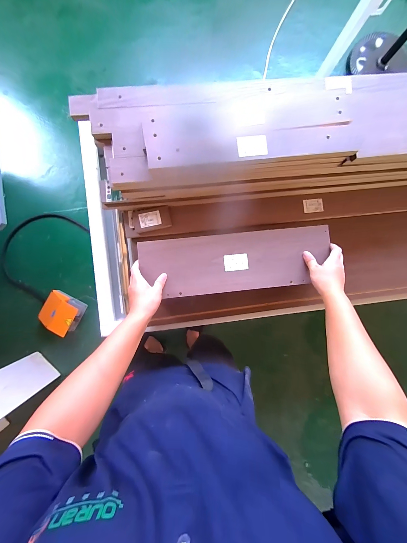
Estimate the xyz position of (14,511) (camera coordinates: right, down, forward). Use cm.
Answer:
(-17.9, 22.6, 19.8)

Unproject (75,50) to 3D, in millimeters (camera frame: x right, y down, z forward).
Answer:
(-856, -1477, 1402)

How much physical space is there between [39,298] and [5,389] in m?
0.490

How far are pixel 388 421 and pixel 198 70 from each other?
2.000 meters

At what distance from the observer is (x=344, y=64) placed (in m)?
1.431

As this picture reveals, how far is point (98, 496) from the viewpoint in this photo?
185 mm

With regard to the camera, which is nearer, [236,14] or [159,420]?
[159,420]

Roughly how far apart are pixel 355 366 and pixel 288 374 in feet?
4.180

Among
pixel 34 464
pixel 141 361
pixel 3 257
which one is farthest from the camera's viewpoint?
pixel 3 257

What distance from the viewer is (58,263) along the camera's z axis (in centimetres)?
131.7

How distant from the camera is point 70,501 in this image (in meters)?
0.186

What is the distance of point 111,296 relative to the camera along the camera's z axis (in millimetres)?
676

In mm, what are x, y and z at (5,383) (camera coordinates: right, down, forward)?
(-939, 530, 994)

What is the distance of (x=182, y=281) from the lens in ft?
1.786

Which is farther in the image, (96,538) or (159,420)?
(159,420)

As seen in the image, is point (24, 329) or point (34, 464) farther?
point (24, 329)

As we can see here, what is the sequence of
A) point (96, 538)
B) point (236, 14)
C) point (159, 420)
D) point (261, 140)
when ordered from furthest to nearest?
point (236, 14), point (261, 140), point (159, 420), point (96, 538)

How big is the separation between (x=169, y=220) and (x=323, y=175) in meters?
0.428

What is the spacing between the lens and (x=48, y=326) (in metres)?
1.154

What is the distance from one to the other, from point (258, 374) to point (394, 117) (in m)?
1.553

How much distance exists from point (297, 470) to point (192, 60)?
109.52 inches

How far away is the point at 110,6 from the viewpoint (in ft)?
4.825

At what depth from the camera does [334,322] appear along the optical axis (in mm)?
416
